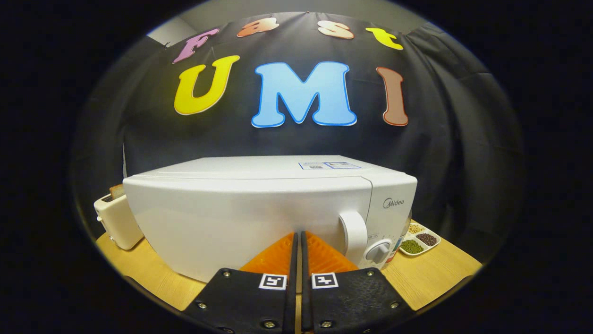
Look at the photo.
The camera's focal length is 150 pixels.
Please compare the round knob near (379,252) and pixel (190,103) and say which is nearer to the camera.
The round knob near (379,252).

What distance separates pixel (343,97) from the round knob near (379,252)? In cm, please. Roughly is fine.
About 51 centimeters.

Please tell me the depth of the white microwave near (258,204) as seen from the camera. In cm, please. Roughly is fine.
About 13 centimeters.

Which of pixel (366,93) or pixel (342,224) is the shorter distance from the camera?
Pixel (342,224).

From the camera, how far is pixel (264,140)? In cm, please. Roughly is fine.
About 49 centimeters.

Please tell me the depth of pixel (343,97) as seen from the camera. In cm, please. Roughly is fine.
About 46 centimeters.

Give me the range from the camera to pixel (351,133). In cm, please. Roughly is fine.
About 49 centimeters.

